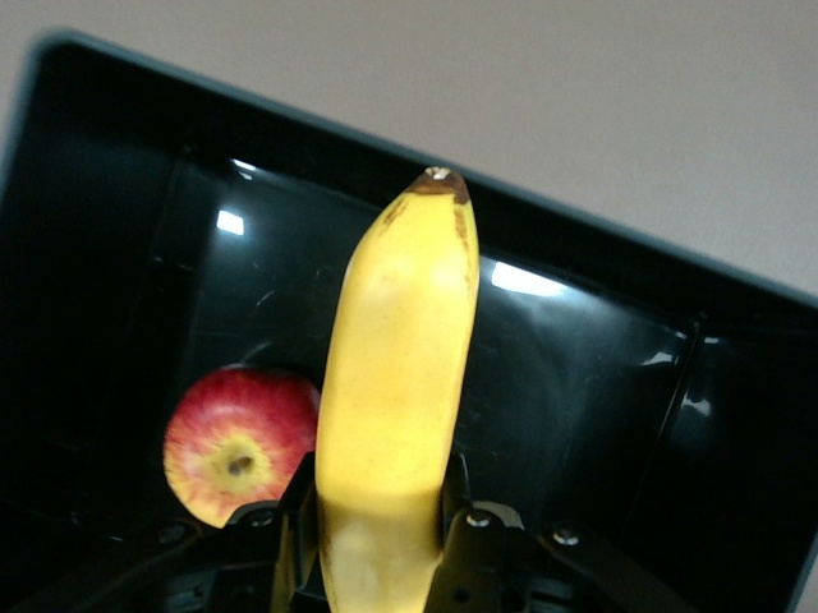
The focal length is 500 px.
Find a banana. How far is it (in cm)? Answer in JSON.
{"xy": [404, 316], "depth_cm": 11.8}
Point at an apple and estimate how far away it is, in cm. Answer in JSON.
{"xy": [239, 433], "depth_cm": 20.4}
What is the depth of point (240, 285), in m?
0.260
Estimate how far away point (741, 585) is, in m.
0.207
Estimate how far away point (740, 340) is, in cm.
24.7
